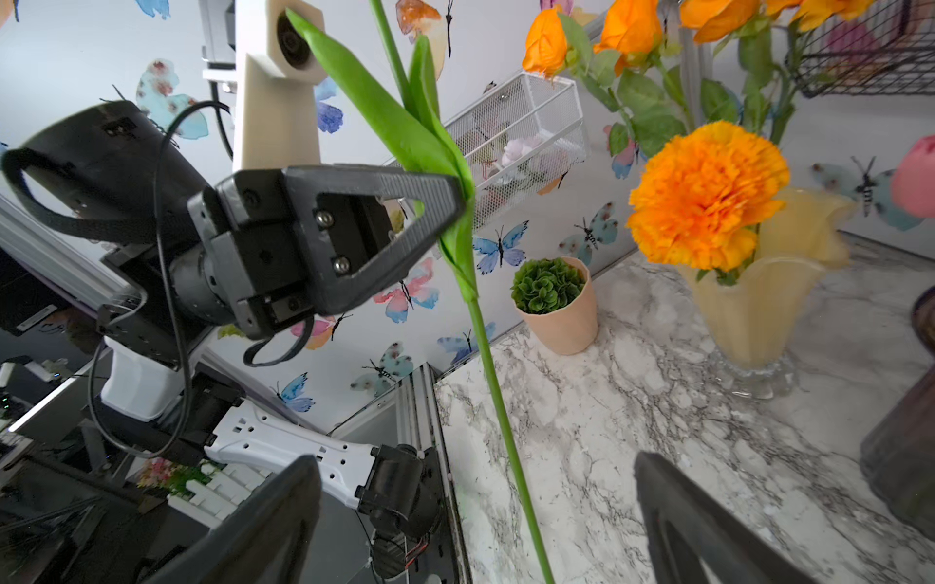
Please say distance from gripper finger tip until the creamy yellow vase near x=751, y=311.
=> 13.7 inches
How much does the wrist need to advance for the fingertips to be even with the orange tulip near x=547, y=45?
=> 16.0 inches
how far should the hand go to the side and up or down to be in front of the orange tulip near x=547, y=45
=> Right 3.5 inches and up 6.2 inches
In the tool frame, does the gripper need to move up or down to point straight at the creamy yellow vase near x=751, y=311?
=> Down
